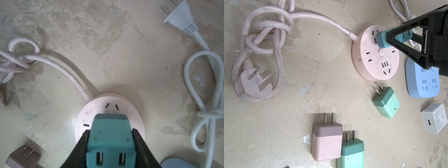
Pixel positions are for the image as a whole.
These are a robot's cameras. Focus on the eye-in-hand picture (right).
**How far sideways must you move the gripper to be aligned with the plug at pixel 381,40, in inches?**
right 2.1 inches

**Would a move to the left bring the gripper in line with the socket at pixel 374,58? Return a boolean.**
false

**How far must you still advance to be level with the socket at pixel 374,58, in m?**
approximately 0.191 meters

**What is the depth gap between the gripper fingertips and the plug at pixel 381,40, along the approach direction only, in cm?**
approximately 18.8 centimeters

